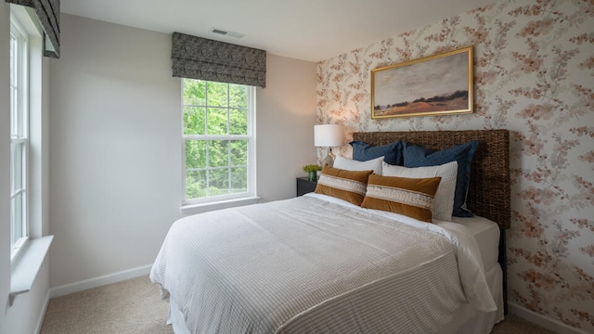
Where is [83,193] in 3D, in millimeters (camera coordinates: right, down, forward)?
(-1851, 230, 2611)

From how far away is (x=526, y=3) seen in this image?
2156 mm

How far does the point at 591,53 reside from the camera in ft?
6.23

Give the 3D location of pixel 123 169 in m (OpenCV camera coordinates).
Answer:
(-1.60, 0.02, 2.78)

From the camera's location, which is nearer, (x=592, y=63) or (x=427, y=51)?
(x=592, y=63)

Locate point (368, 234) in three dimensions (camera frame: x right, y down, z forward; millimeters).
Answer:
(429, 406, 1814)

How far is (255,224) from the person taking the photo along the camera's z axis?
6.66 feet

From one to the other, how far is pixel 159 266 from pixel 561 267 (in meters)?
2.73

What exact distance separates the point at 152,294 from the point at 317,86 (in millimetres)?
3043

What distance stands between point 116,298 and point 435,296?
7.98ft

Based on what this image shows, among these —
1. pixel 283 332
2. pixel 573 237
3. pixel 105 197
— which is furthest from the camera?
pixel 105 197

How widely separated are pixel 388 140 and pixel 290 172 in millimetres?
1383

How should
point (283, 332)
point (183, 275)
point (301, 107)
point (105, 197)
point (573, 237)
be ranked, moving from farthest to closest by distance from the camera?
point (301, 107)
point (105, 197)
point (573, 237)
point (183, 275)
point (283, 332)

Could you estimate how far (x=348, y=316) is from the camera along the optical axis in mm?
1158

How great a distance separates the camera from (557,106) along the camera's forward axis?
2.04 metres

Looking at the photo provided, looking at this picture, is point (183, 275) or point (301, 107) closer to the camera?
point (183, 275)

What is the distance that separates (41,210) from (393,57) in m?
3.31

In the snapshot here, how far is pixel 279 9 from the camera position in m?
2.43

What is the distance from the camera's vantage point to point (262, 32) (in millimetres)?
2947

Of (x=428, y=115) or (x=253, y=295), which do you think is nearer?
(x=253, y=295)

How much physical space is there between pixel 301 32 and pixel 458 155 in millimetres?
1823

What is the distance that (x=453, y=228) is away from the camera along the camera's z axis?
74.9 inches

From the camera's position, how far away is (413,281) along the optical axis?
143cm
